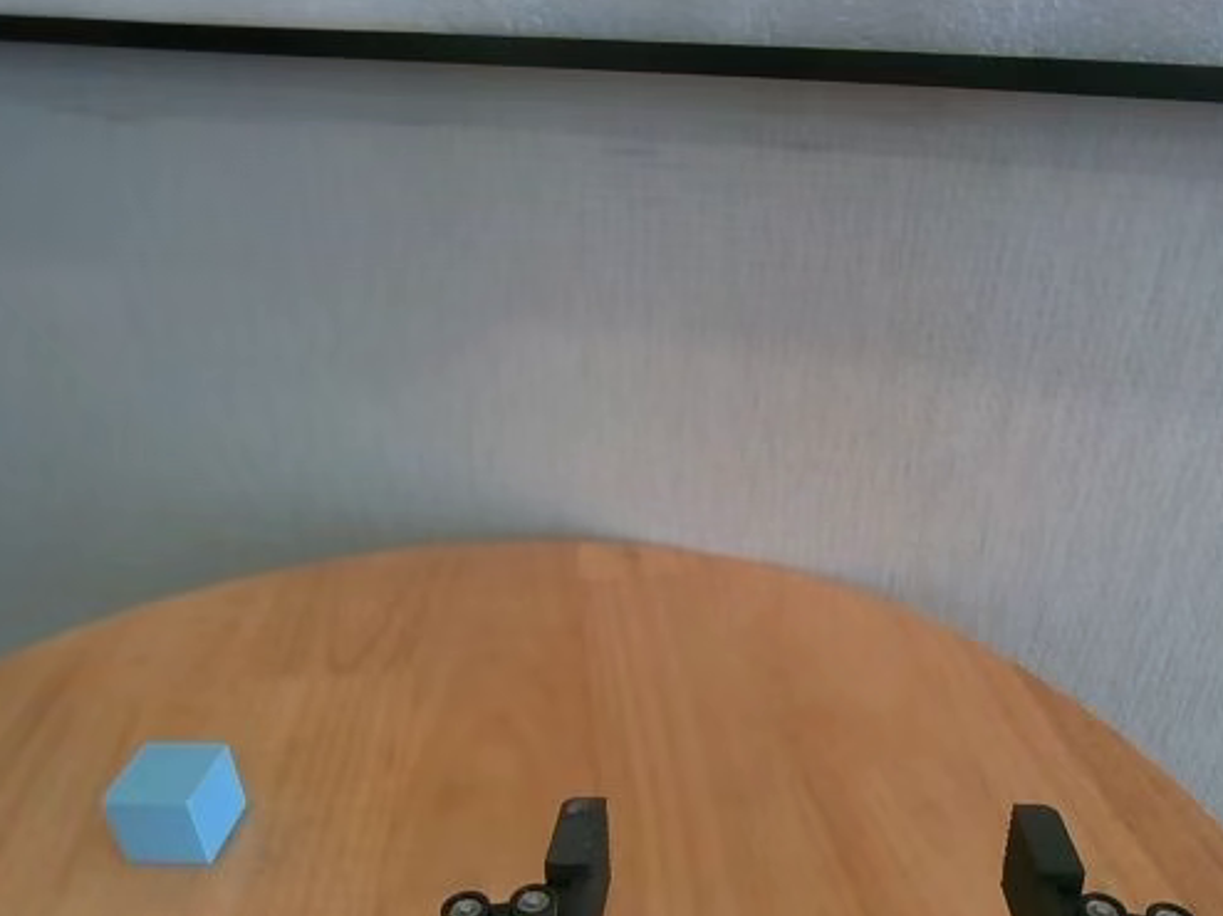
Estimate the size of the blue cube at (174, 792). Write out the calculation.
True size ≈ 4.1 cm
Edges: (174, 743), (174, 862)
Size in the image = 862 - 743 = 119 px
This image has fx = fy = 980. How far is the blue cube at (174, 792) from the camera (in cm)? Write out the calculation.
Depth = focal length · true size / size in the image = 980 · 4.1 / 119 = 33.8 cm
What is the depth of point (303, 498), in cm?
61.3
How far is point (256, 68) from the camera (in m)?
0.479
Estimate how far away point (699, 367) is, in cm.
48.6
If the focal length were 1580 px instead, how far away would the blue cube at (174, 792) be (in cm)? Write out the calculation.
Depth = focal length · true size / size in the image = 1580 · 4.1 / 119 = 54.4 cm
